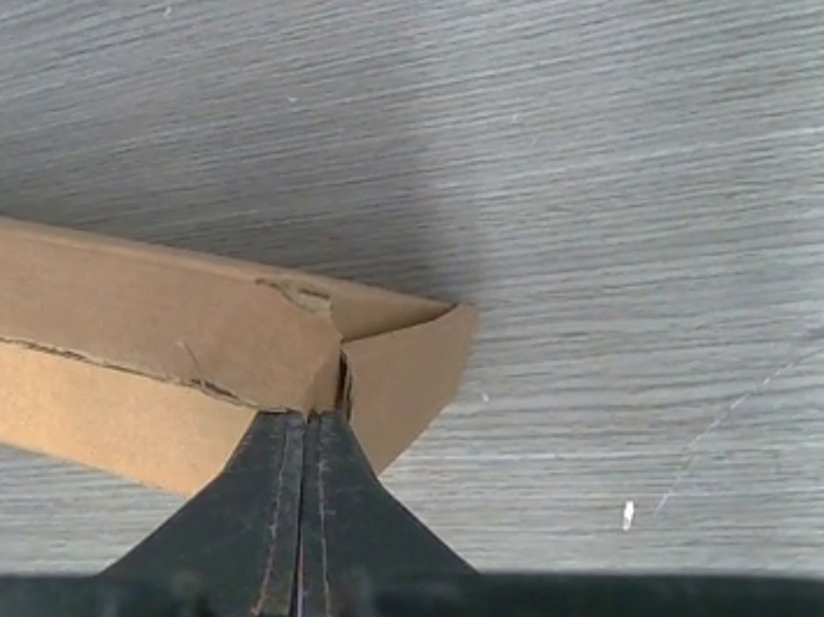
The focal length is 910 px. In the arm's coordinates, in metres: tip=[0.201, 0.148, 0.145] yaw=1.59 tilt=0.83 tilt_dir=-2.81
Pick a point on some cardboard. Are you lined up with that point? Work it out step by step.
Cardboard: at (108, 355)
Going straight down, the gripper lands at: (368, 391)
Error right in the picture ≈ -0.037 m
Error up in the picture ≈ 0.011 m
Picture right, in the arm's axes = (cos(yaw), sin(yaw)) = (cos(1.59), sin(1.59)) = (-0.019, 1.000)
Picture up, in the arm's axes = (-sin(yaw), cos(yaw)) = (-1.000, -0.019)
Move = error right × picture right + error up × picture up = -0.037 × (-0.019, 1.000) + 0.011 × (-1.000, -0.019) = (-0.010, -0.037) m
New position = tip + move = (0.201, 0.148) + (-0.010, -0.037) = (0.191, 0.111) m
Length of the move = √((-0.010)² + (-0.037)²) = 0.038 m
Lined up (within 0.02 m)? 0.038 ≥ 0.02, so no
